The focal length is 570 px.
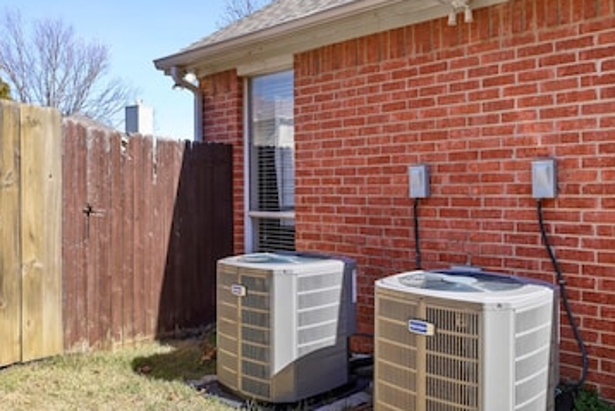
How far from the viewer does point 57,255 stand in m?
5.12

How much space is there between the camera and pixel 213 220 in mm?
6196

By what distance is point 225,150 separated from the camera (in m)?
6.26

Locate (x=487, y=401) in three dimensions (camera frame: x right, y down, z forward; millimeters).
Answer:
(829, 903, 2544)

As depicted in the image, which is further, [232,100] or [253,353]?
[232,100]

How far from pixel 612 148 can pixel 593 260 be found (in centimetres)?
71

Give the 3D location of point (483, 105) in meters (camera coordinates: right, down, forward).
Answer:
(1.26, -0.72, 3.96)

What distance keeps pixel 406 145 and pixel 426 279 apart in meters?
1.61

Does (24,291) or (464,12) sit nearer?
(464,12)

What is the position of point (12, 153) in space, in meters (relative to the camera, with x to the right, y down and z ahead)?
(-2.28, -0.41, 4.87)

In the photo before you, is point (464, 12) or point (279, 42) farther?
point (279, 42)

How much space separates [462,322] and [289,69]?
3.68 metres

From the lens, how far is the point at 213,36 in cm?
641

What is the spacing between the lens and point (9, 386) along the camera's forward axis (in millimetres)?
4457

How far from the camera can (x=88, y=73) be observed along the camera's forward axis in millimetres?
22044

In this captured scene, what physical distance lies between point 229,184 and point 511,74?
3425 millimetres

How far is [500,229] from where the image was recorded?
153 inches

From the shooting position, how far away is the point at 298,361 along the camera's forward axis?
3830 mm

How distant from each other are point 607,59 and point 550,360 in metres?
1.86

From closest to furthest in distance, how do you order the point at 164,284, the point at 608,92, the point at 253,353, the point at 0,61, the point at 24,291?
the point at 608,92
the point at 253,353
the point at 24,291
the point at 164,284
the point at 0,61

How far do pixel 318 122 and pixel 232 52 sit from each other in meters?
1.21

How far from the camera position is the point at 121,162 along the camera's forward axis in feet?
18.1

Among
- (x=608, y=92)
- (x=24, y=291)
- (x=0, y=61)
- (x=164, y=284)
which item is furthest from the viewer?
(x=0, y=61)
